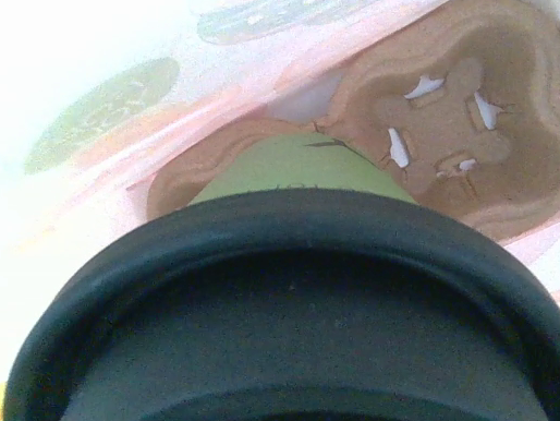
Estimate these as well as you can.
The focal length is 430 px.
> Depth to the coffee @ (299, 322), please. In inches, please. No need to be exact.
Approximately 2 in.
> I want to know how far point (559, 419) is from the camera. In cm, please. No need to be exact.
Approximately 6 cm.
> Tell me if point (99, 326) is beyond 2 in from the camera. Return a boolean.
True
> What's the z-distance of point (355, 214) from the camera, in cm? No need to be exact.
Approximately 6 cm.
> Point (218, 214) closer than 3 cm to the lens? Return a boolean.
False
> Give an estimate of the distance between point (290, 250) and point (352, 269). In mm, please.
Approximately 9 mm.
